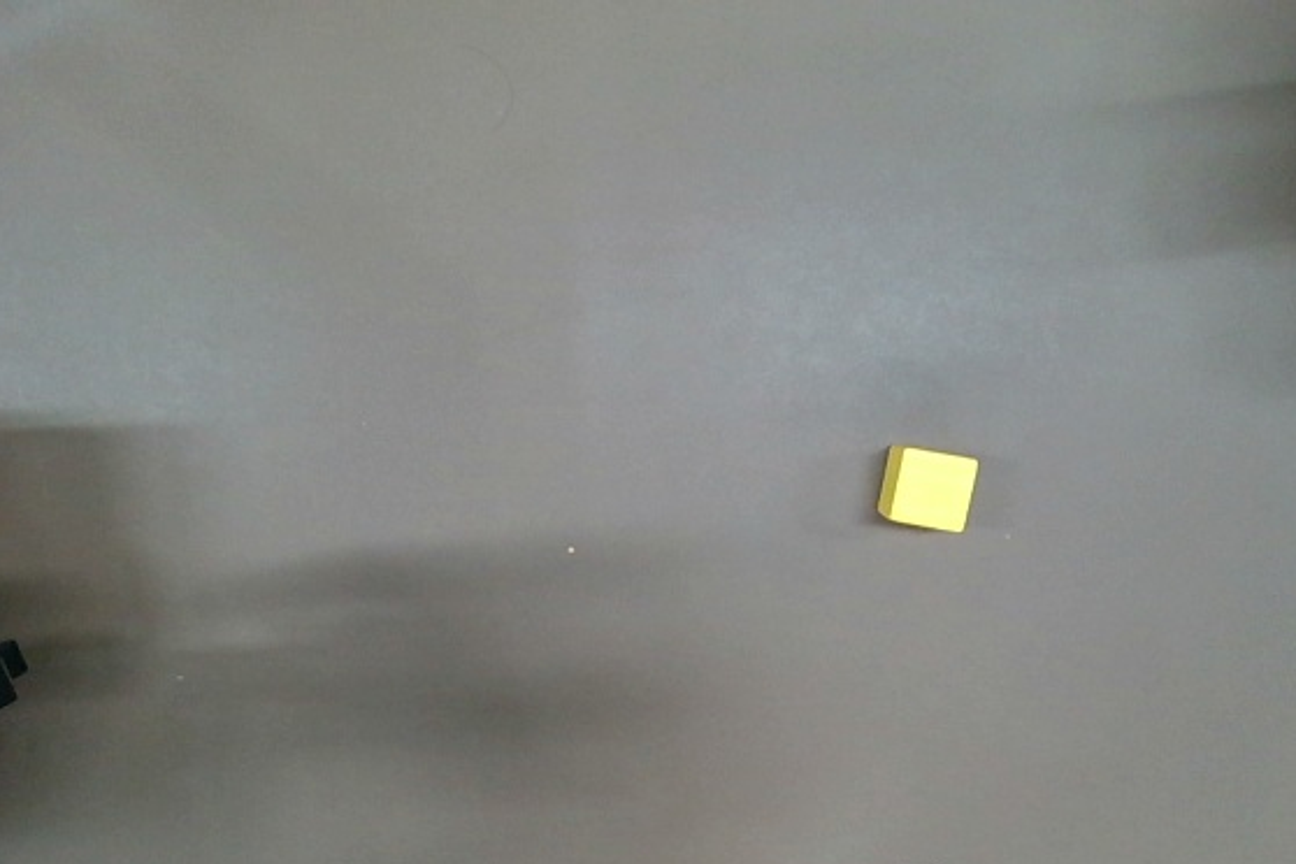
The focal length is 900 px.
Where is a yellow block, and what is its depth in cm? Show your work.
Location: (927, 486)
Endpoints: (883, 480), (969, 497)
Apparent span = √((969 - 883)² + (497 - 480)²) = 88 px
Actual span ≈ 5.8 cm
Depth = focal length × actual span / apparent span = 900 × 5.8 / 88 = 59.3 cm
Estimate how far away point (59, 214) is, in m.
0.619
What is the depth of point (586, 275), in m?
0.616
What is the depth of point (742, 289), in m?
0.615
